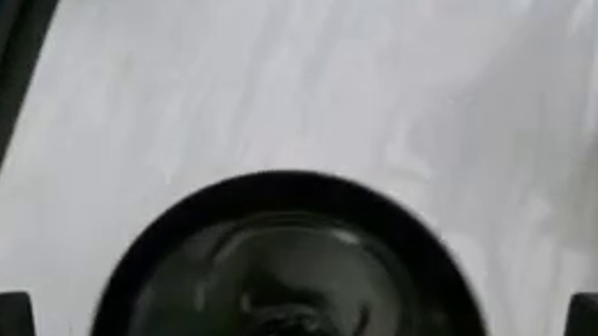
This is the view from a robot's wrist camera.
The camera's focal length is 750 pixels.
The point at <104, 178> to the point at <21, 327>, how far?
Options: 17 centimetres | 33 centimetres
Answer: 17 centimetres
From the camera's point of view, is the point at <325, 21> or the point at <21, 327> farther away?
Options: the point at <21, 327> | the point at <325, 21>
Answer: the point at <325, 21>
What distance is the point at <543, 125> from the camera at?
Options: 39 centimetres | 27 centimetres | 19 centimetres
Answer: 27 centimetres
